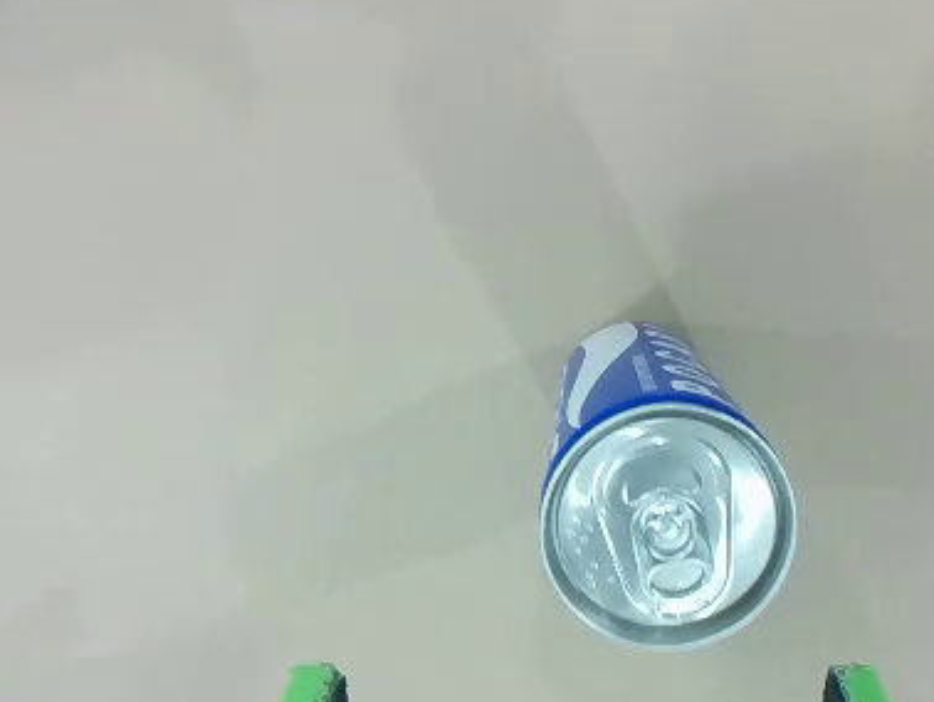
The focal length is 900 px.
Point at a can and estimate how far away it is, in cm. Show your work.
Location: (668, 510)
Endpoints: (544, 484), (789, 484)
Span in pixels = 789 - 544 = 245 px
Physical span ≈ 5.1 cm
Distance from the camera = focal length · physical span / span in pixels = 900 · 5.1 / 245 = 18.7 cm
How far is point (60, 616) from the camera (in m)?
0.33
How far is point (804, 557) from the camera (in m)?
0.32
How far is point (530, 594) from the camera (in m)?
0.33
